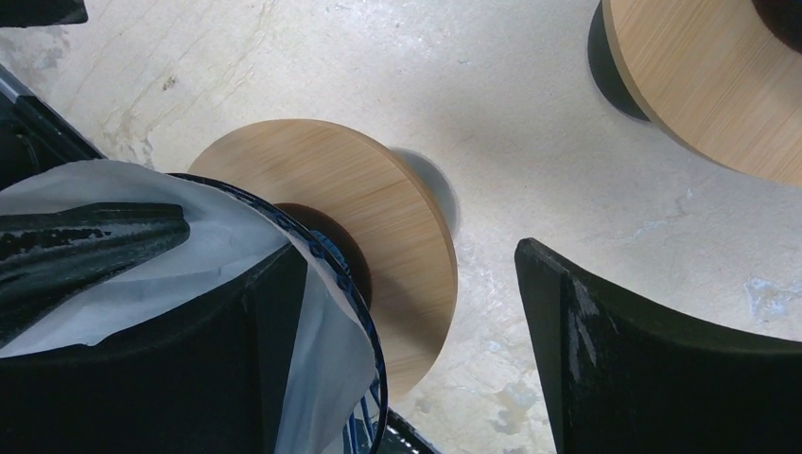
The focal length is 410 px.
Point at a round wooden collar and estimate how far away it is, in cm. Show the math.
Location: (307, 163)
Endpoints: (257, 123), (446, 334)
Size in pixels = √((446 - 257)² + (334 - 123)²) = 283 px
Physical size ≈ 10.1 cm
Depth = focal length · physical size / size in pixels = 410 · 10.1 / 283 = 14.6 cm
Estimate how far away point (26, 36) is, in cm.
33.5
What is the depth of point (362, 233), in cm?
14.5
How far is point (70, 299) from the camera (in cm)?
9.4
